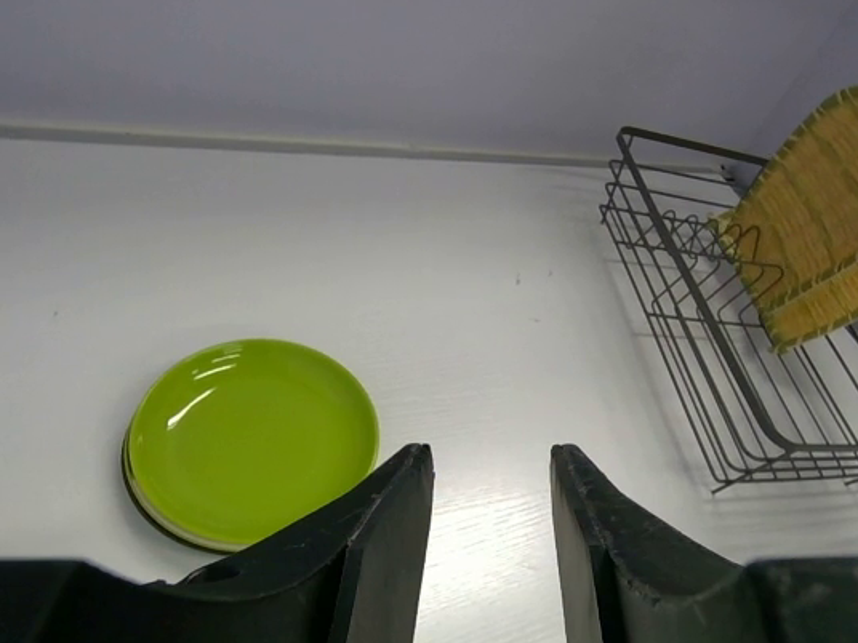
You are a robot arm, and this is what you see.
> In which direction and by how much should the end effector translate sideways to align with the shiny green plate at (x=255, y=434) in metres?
0.167 meters left
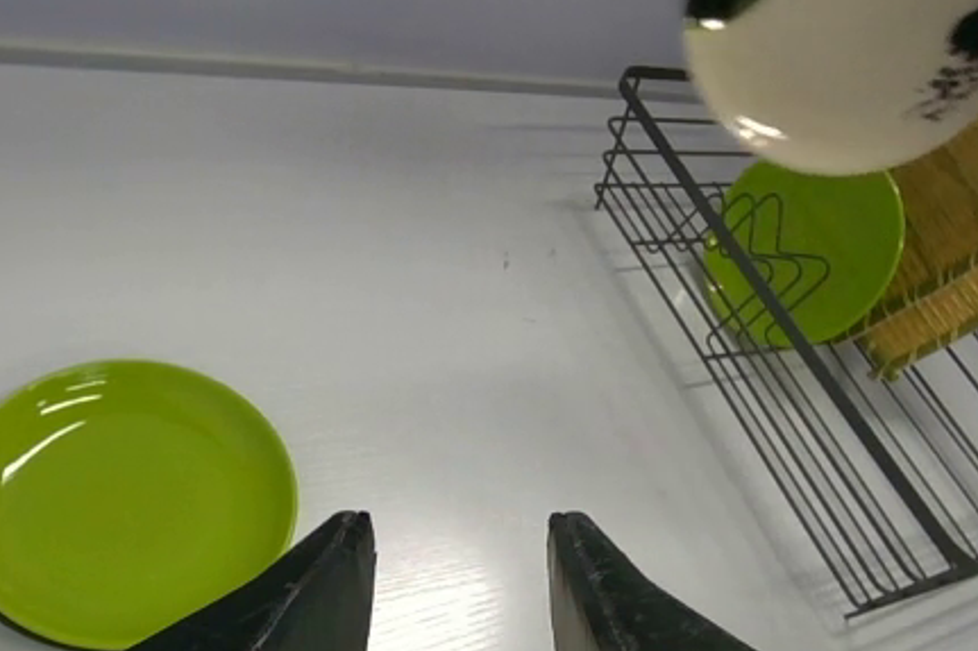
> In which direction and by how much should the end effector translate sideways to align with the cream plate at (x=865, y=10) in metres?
0.174 meters right
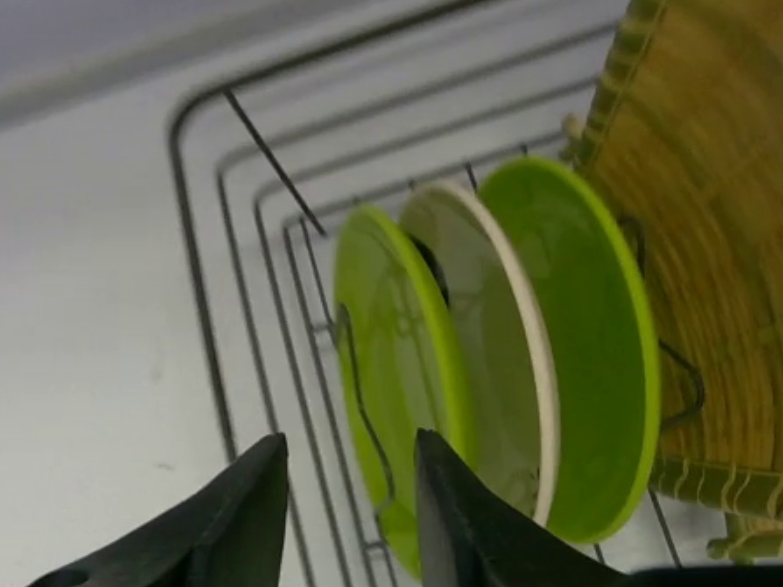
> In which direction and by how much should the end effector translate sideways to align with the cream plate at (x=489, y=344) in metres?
0.044 meters right
